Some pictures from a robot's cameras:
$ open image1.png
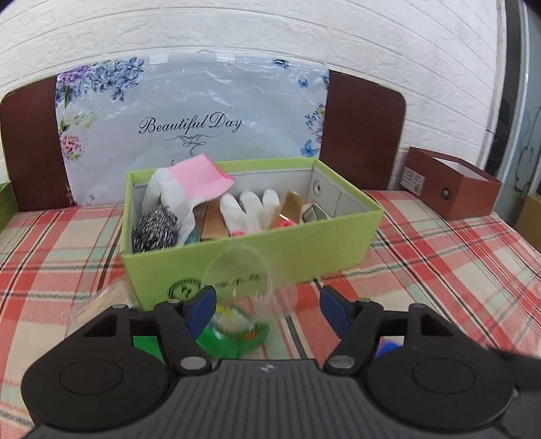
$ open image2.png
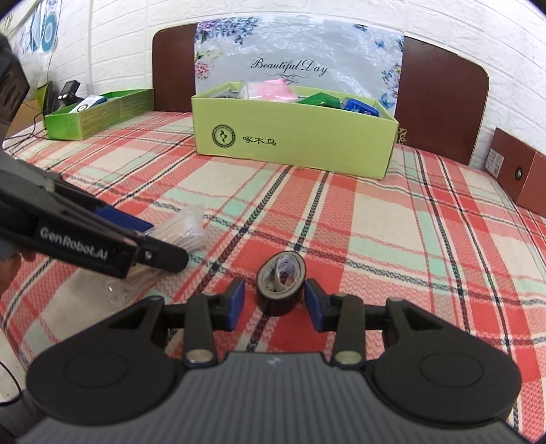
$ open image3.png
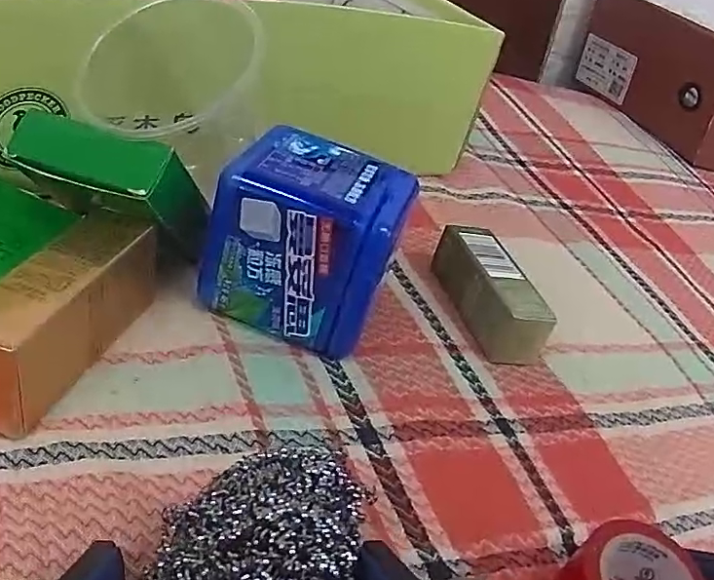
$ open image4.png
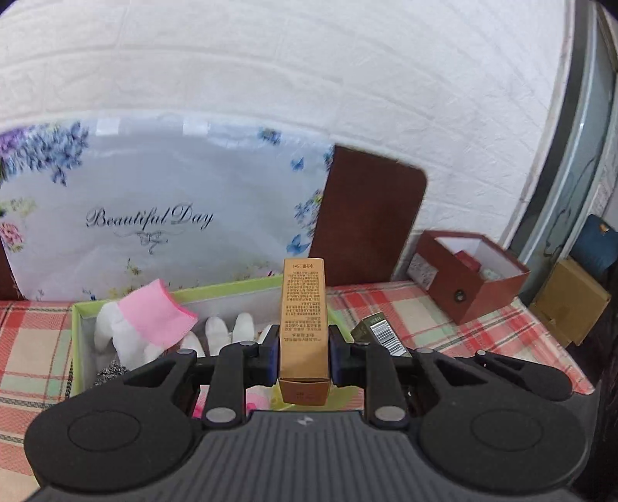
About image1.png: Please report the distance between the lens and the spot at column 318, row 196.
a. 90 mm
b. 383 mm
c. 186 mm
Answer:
b
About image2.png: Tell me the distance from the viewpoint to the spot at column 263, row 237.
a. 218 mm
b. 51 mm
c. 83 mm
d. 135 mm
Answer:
a
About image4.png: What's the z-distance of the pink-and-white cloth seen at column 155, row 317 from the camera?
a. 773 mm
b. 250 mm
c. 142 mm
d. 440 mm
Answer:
b
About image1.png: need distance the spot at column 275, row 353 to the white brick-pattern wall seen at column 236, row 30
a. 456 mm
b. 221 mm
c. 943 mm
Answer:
a
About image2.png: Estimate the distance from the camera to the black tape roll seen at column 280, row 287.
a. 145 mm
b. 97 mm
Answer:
a
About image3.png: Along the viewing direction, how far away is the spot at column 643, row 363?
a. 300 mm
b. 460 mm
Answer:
a
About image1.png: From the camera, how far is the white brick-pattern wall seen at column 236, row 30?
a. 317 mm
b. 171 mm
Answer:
a
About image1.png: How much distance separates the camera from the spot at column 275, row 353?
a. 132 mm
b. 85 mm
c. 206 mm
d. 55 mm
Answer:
c
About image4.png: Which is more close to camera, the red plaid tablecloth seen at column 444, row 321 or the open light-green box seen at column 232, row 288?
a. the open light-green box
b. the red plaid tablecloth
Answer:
a
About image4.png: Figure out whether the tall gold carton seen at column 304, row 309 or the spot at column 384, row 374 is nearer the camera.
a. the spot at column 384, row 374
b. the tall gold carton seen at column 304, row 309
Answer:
a
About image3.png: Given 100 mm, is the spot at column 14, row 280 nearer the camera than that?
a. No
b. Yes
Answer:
a
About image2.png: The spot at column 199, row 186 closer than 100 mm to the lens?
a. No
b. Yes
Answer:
a
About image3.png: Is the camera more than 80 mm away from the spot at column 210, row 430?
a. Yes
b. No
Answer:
a
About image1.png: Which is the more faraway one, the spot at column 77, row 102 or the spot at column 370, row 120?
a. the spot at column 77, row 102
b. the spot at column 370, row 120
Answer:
b
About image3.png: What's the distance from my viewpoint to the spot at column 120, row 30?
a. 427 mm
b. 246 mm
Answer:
b
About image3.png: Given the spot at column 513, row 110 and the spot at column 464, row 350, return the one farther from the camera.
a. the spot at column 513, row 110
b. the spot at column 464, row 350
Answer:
a
